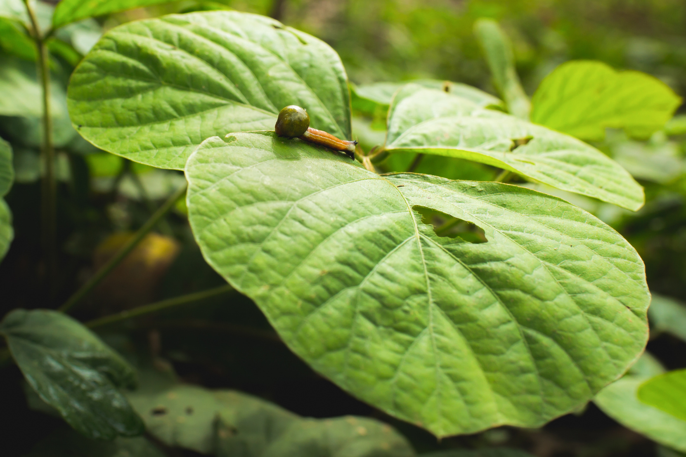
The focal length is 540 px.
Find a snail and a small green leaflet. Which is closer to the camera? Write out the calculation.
Snail: at (304, 132), depth ≈ 14.6 cm
Small green leaflet: at (422, 282), depth ≈ 12.1 cm
Compare the depths: 12.1 < 14.6
Closer: small green leaflet
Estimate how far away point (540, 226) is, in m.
0.14
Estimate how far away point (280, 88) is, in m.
0.16
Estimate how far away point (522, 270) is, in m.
0.13
